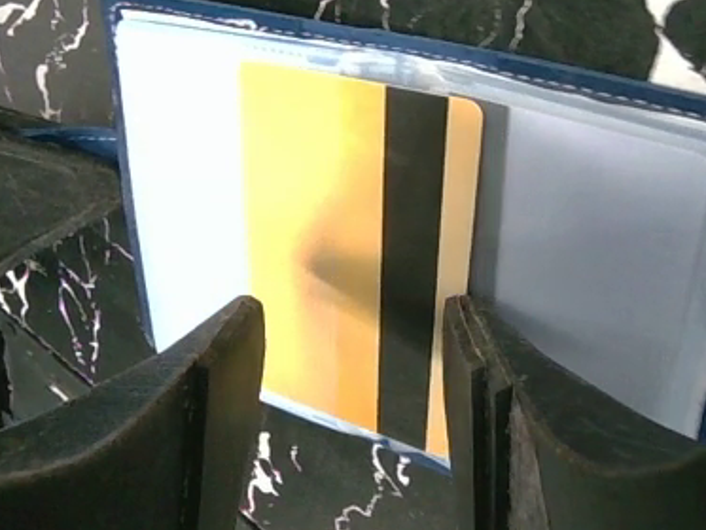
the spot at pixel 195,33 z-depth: 156 millimeters
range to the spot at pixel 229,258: 180 millimeters
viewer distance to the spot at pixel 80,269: 255 millimeters
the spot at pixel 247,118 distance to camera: 158 millimeters
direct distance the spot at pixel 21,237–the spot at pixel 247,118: 74 millimeters
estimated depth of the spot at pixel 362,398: 178 millimeters
